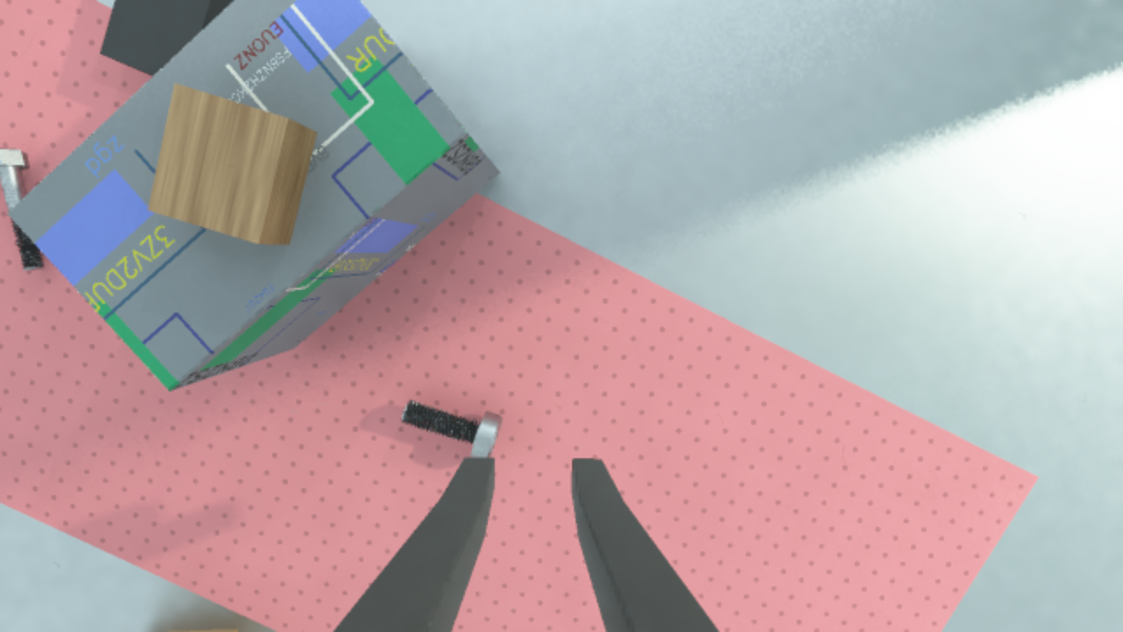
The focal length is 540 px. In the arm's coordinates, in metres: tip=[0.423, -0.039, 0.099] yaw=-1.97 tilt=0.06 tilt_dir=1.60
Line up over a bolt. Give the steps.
Bolt: at (455, 425)
Where the gripper would land: (547, 384)
Offset right in the image ≈ -0.041 m
Offset up in the image ≈ -0.017 m
Image right, in the arm's axes = (cos(yaw), sin(yaw)) = (cos(-1.97), sin(-1.97)) = (-0.389, -0.921)
Image up, in the arm's axes = (-sin(yaw), cos(yaw)) = (0.921, -0.389)
Move = offset right × image right + offset up × image up = -0.041 × (-0.389, -0.921) + (-0.017) × (0.921, -0.389) = (0.000, 0.044) m
Target = tip + move = (0.423, -0.039) + (0.000, 0.044) = (0.423, 0.005) m
Length of the move = √(0.000² + 0.044²) = 0.044 m
Lined up already (within 0.02 m)? 0.044 ≥ 0.02, so no
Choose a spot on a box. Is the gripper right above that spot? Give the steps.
Box: at (344, 215)
Where the gripper would land: (547, 384)
Offset right in the image ≈ -0.062 m
Offset up in the image ≈ 0.073 m
Image right, in the arm's axes = (cos(yaw), sin(yaw)) = (cos(-1.97), sin(-1.97)) = (-0.389, -0.921)
Image up, in the arm's axes = (-sin(yaw), cos(yaw)) = (0.921, -0.389)
Move = offset right × image right + offset up × image up = -0.062 × (-0.389, -0.921) + 0.073 × (0.921, -0.389) = (0.091, 0.029) m
Target = tip + move = (0.423, -0.039) + (0.091, 0.029) = (0.514, -0.010) m
Length of the move = √(0.091² + 0.029²) = 0.096 m
Lined up (within 0.02 m)? 0.096 ≥ 0.02, so no
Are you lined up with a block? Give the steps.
Block: at (230, 167)
Where the gripper would land: (547, 384)
Offset right in the image ≈ -0.087 m
Offset up in the image ≈ 0.084 m
Image right, in the arm's axes = (cos(yaw), sin(yaw)) = (cos(-1.97), sin(-1.97)) = (-0.389, -0.921)
Image up, in the arm's axes = (-sin(yaw), cos(yaw)) = (0.921, -0.389)
Move = offset right × image right + offset up × image up = -0.087 × (-0.389, -0.921) + 0.084 × (0.921, -0.389) = (0.111, 0.047) m
Target = tip + move = (0.423, -0.039) + (0.111, 0.047) = (0.534, 0.008) m
Length of the move = √(0.111² + 0.047²) = 0.121 m
Lined up (within 0.02 m)? 0.121 ≥ 0.02, so no
